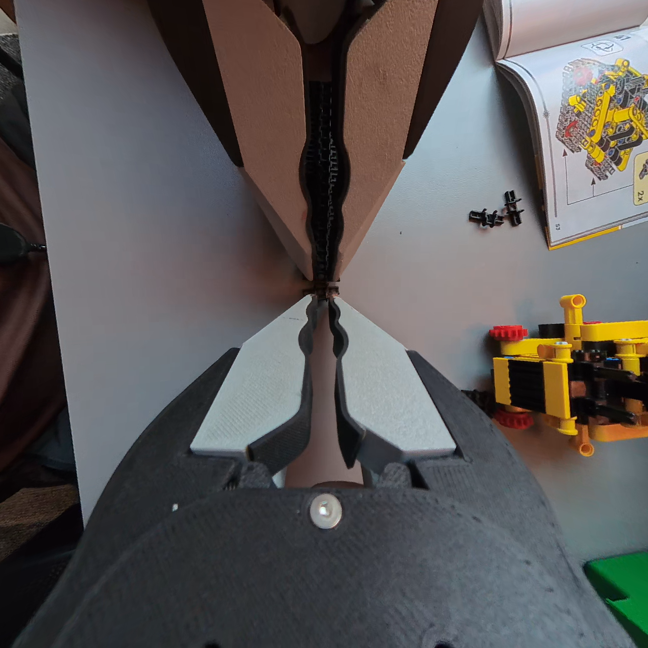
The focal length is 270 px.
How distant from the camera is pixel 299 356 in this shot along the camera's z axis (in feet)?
0.306

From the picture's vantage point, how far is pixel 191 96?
153mm

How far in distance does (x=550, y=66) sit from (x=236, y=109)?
0.617 ft

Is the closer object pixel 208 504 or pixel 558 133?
pixel 208 504

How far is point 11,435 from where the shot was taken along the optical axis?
23.1 cm

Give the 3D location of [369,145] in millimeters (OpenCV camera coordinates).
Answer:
(16, -64, 97)

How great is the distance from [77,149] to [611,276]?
322 mm

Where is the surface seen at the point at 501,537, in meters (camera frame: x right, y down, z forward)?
(0.030, 0.037, 0.047)

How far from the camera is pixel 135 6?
0.151 metres

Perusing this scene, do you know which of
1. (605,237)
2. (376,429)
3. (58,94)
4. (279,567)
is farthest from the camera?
(605,237)

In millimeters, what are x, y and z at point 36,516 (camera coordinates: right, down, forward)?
(-868, 581, 822)

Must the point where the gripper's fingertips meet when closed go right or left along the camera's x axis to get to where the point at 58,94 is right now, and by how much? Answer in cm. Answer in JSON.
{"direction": "left", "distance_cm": 14.3}

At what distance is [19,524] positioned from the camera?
81.7cm

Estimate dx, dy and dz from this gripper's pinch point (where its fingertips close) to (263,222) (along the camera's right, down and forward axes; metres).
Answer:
(-0.034, -0.044, 0.003)

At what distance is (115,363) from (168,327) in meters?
0.034

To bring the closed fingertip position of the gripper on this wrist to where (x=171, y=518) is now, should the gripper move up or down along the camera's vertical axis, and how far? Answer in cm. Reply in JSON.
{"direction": "down", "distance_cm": 4.9}

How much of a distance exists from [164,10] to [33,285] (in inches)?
9.31

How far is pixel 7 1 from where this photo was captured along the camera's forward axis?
679 millimetres

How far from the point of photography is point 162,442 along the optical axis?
2.57 inches

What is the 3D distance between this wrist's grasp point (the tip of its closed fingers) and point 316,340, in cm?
2.4

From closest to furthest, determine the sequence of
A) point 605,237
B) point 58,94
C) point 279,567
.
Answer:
1. point 279,567
2. point 58,94
3. point 605,237

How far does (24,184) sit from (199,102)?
26.8 cm

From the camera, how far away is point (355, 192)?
0.351 feet

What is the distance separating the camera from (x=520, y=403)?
0.444 ft

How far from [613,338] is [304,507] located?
166mm

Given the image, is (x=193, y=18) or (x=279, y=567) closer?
(x=279, y=567)

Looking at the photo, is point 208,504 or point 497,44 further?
point 497,44
